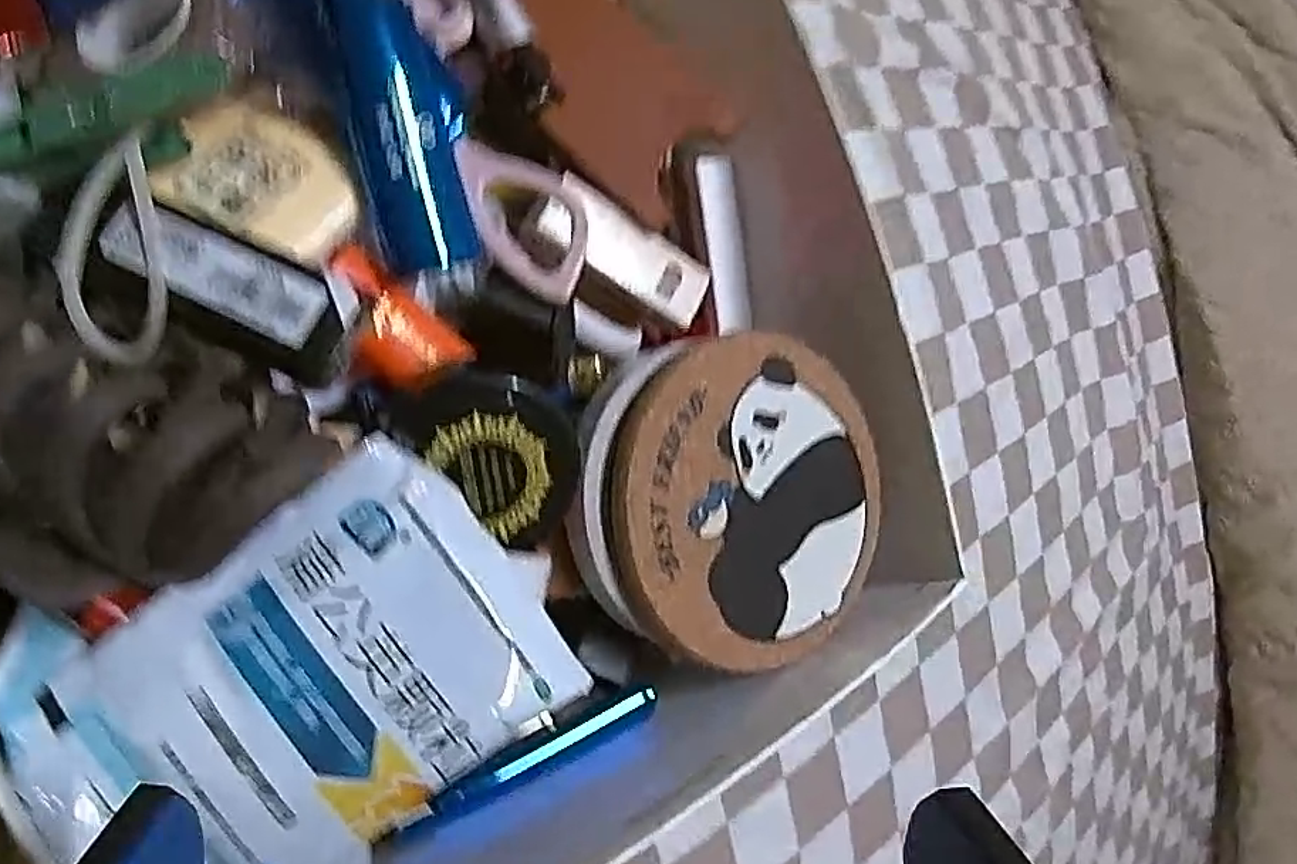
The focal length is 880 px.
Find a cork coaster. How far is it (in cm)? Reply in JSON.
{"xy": [743, 503], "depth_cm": 23.7}
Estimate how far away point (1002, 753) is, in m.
0.48
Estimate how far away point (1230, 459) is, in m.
0.64
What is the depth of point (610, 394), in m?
0.23
